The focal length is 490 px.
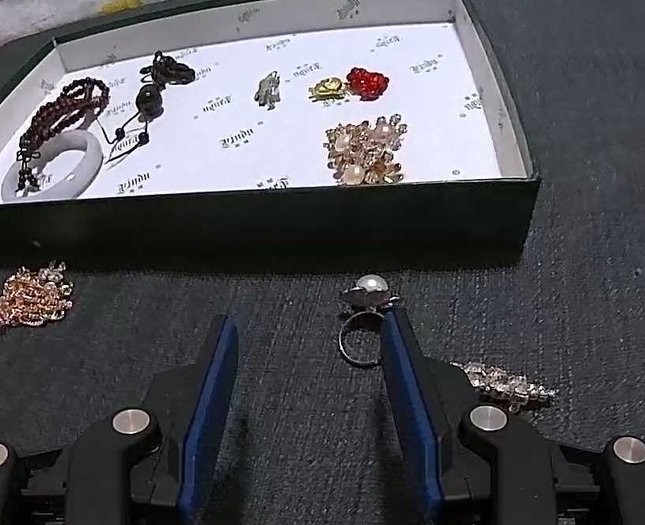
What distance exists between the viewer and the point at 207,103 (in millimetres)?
274

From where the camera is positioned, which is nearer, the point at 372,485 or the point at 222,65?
the point at 372,485

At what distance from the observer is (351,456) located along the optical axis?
13.8 centimetres

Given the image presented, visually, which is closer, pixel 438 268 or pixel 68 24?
pixel 438 268

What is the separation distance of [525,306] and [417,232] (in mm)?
47

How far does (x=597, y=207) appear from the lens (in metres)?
0.182

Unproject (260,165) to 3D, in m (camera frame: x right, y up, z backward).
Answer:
(-0.029, 0.046, -0.227)

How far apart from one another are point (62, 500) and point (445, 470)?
0.063 m

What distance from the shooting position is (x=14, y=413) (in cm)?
15.8

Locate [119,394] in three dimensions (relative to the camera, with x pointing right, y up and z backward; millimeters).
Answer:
(-73, -49, -161)

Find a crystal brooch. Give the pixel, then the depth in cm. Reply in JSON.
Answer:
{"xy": [509, 384], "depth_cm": 13.6}

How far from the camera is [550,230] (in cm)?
17.9

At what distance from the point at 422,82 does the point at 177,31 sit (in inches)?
7.57

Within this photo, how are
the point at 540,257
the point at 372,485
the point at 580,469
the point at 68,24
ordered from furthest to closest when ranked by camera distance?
the point at 68,24
the point at 540,257
the point at 372,485
the point at 580,469

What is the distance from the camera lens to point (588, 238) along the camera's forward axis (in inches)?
6.80

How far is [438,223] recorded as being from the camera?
16.9 centimetres

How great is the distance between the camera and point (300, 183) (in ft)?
0.706

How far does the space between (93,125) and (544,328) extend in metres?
0.282

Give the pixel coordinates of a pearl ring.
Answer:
(365,311)
